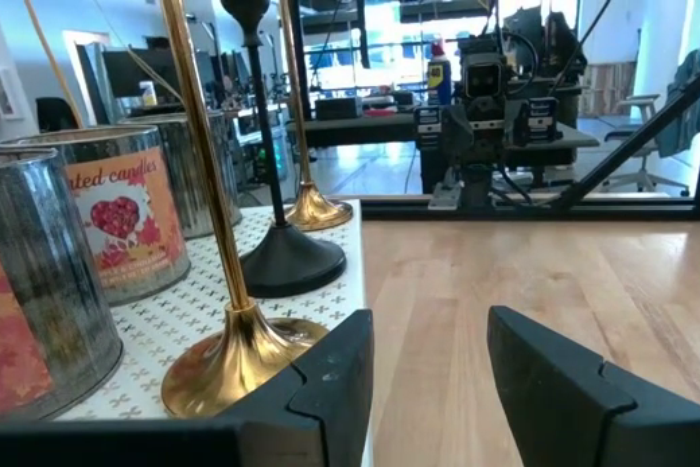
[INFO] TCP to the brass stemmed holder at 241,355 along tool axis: 3.0 cm
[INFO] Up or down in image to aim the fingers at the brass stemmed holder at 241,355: Down
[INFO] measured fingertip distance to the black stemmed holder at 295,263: 14.6 cm
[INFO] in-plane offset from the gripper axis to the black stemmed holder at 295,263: Left by 6.2 cm, down by 3.6 cm
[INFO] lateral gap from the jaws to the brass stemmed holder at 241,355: Left by 6.0 cm
